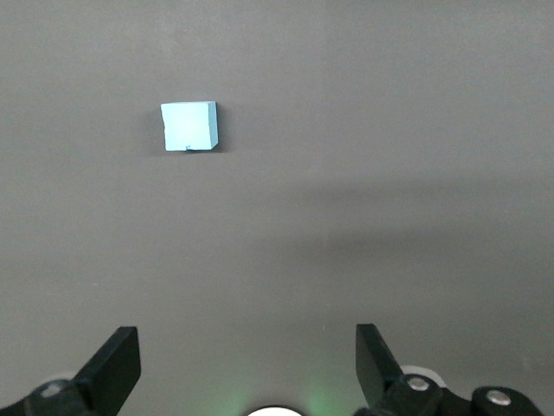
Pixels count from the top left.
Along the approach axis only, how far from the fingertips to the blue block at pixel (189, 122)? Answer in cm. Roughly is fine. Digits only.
33
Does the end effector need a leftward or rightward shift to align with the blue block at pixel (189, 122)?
left
